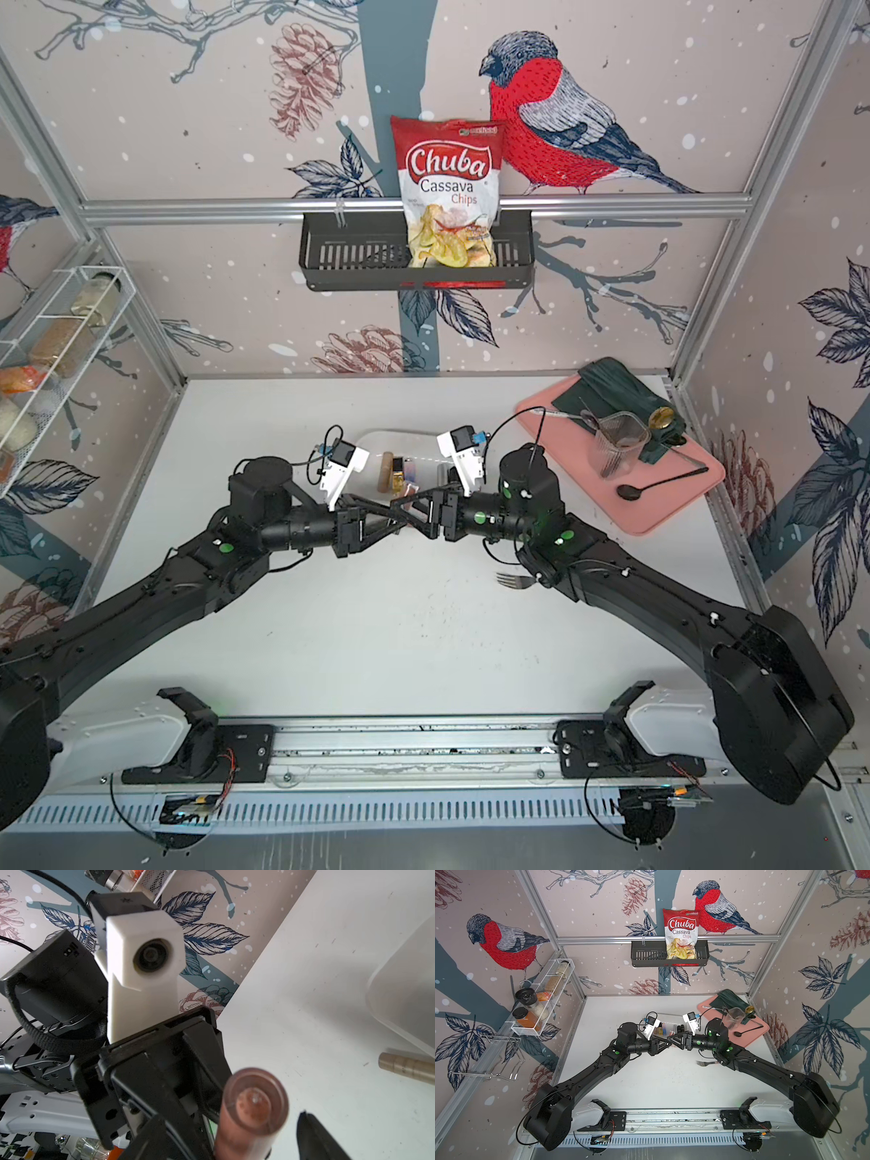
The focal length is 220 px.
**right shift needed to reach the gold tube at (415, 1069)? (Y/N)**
Y.

